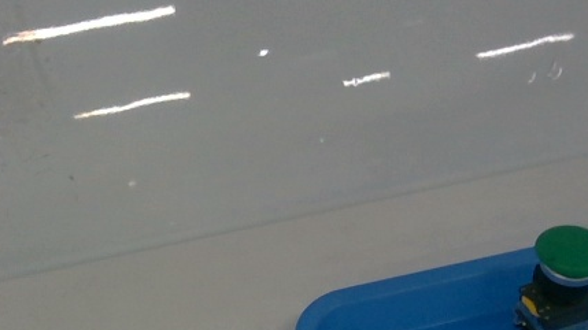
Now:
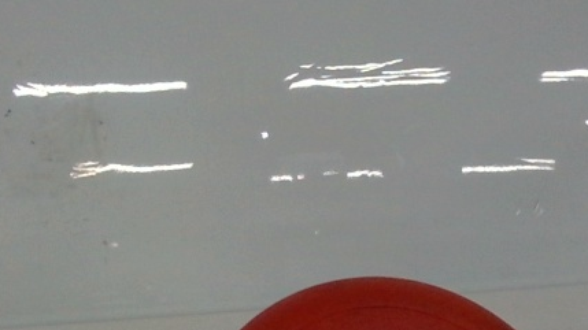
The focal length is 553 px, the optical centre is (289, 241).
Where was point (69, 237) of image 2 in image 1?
[29, 178]
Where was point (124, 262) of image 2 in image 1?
[94, 196]
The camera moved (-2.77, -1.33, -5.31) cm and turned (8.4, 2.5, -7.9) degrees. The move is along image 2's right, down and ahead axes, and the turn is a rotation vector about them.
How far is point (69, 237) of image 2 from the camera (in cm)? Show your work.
In image 1: (29, 178)
Lens distortion: small
Without the rotation = (29, 178) rotated by (-8.4, -2.5, 7.9) degrees = (8, 221)
Parallax in x = 8 - 69 = -61 px
Pixels from centre = 8 - 289 = -281 px
Depth = (focal length * move right - pixels from centre * move ahead) / parallax = (553 * (-2.77) - (-281) * (-5.31)) / (-61) = (-1531.81 - 1492.11) / (-61) = -3023.92 / (-61) = 49.6 cm
